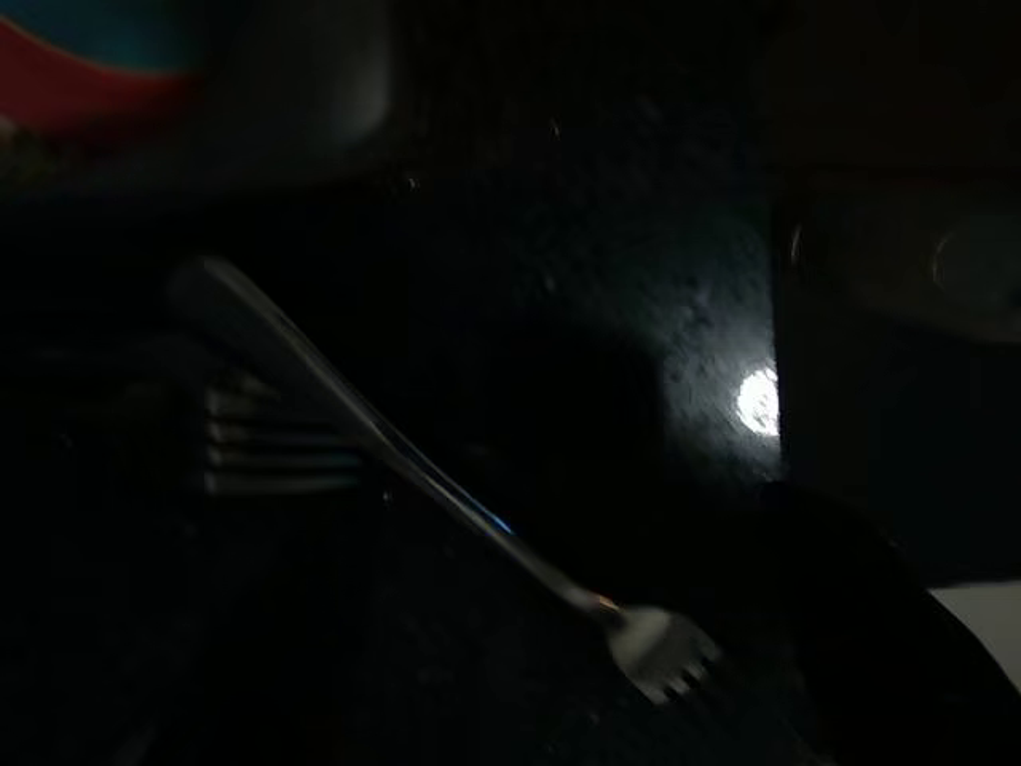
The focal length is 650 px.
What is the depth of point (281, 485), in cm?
13.5
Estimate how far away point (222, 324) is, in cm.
12.8
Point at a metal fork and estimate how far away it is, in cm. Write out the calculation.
Location: (661, 650)
Opposite edges: (188, 265), (698, 682)
Size in pixels = √((698 − 188)² + (682 − 265)²) = 659 px
True size ≈ 16.2 cm
Depth = focal length × true size / size in pixels = 650 × 16.2 / 659 = 16.0 cm
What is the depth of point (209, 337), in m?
0.127
